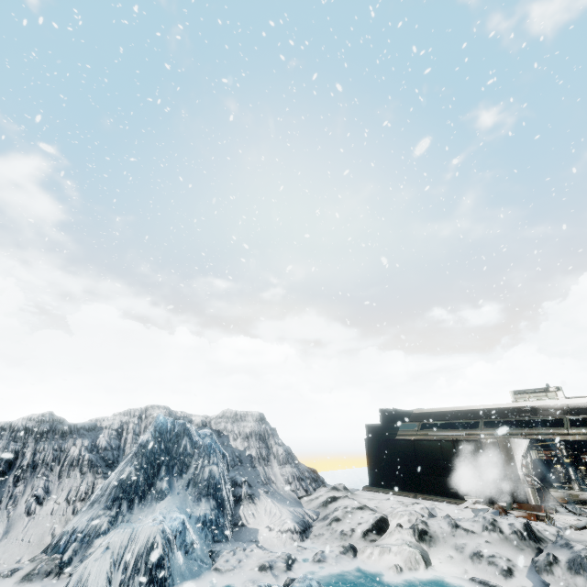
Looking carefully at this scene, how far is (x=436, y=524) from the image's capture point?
11.6 metres

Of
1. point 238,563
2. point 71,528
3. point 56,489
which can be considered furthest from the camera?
point 56,489

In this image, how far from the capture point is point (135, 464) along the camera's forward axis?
14.2 m

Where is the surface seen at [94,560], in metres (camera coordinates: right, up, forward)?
(-6.07, -8.14, 8.94)

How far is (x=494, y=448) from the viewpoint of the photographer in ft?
47.9

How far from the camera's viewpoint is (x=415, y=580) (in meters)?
9.46

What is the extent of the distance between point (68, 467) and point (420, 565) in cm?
1609

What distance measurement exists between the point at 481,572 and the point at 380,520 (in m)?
3.96

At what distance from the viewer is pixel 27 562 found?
10.1m

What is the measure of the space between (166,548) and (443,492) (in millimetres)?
13757

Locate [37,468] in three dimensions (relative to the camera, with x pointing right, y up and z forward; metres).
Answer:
(-12.17, -8.30, 13.94)

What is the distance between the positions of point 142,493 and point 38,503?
173 inches

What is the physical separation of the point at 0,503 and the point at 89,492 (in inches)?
123

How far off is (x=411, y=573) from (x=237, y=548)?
20.1 feet

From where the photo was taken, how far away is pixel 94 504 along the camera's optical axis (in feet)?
41.1

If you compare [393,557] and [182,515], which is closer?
[393,557]

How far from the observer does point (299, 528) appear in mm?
12742

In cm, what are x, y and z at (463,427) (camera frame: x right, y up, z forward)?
(1257, -993, 2169)

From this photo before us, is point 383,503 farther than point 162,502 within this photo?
Yes

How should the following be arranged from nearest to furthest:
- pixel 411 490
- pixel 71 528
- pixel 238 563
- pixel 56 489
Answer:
1. pixel 238 563
2. pixel 71 528
3. pixel 56 489
4. pixel 411 490

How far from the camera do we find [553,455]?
17.7 metres

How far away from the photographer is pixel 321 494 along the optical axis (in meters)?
16.7

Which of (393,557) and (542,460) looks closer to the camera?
(393,557)
